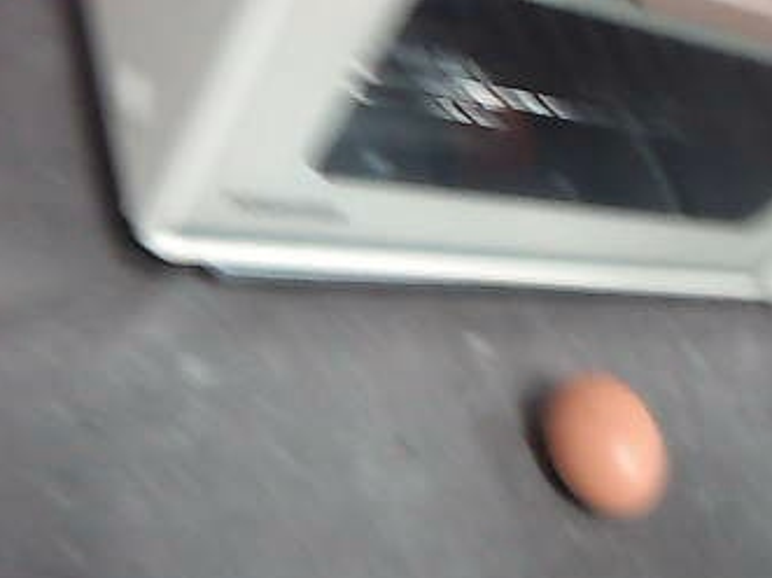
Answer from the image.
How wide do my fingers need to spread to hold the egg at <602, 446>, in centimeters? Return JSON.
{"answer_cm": 4.5}
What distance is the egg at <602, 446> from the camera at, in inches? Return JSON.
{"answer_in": 16.2}
